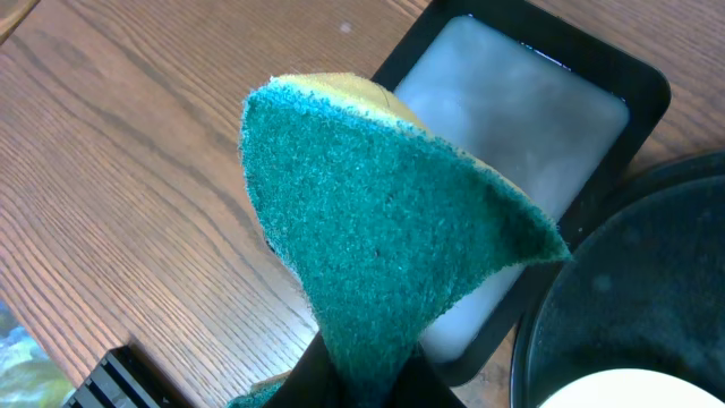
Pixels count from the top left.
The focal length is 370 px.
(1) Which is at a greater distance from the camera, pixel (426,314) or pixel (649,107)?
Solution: pixel (649,107)
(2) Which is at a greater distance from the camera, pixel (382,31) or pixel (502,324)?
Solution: pixel (382,31)
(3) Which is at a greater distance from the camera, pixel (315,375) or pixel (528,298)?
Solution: pixel (528,298)
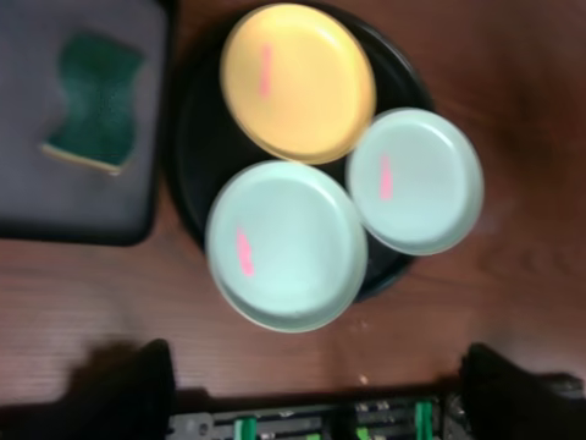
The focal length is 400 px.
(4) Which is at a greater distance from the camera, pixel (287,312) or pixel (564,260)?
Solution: pixel (564,260)
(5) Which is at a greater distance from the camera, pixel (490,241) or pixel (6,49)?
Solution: pixel (490,241)
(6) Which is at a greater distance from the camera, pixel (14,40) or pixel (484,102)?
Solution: pixel (484,102)
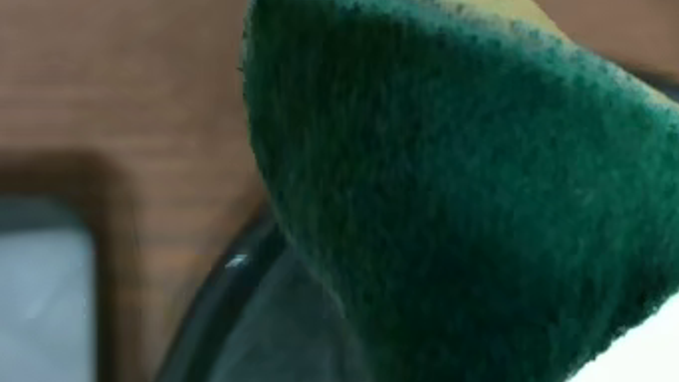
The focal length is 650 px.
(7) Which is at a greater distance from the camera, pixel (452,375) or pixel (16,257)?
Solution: pixel (16,257)
